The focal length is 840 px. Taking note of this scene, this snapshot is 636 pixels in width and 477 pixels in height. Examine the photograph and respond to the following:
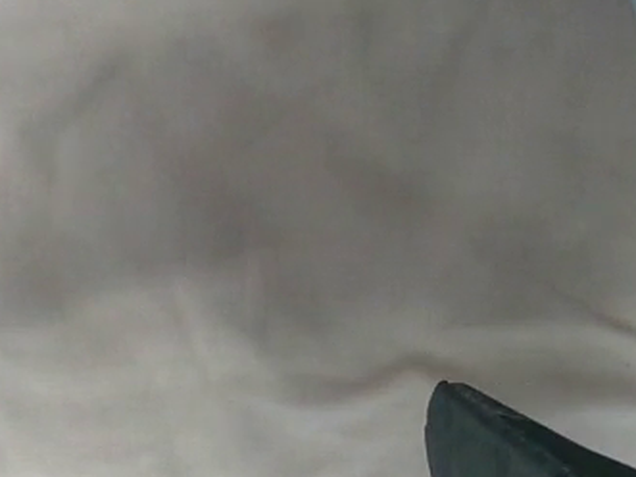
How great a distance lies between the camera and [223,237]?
0.154 meters

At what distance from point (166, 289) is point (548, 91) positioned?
3.02 inches

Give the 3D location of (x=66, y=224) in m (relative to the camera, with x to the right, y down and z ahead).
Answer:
(-0.046, -0.003, 0.148)

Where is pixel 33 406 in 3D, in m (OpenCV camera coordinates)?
(-0.057, 0.033, 0.159)

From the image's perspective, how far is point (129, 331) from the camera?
15.7 cm

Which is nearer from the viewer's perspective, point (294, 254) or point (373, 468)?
point (294, 254)

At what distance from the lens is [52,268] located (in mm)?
150

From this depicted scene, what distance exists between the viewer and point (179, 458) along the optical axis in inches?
6.65

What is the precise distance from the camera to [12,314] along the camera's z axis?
0.152 metres

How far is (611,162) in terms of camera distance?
16.2 cm

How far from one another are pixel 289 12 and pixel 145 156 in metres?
0.035

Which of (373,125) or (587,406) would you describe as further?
(587,406)

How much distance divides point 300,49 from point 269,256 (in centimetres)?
3.8

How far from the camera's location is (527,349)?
6.81 inches

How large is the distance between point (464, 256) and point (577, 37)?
1.68 inches

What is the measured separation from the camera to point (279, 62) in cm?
14.5

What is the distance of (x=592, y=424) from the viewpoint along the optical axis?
0.182m

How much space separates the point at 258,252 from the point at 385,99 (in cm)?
3.5

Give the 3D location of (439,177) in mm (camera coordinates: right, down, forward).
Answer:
(21, -11, 157)

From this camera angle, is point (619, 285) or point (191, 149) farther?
point (619, 285)

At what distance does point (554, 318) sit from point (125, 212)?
0.283 feet
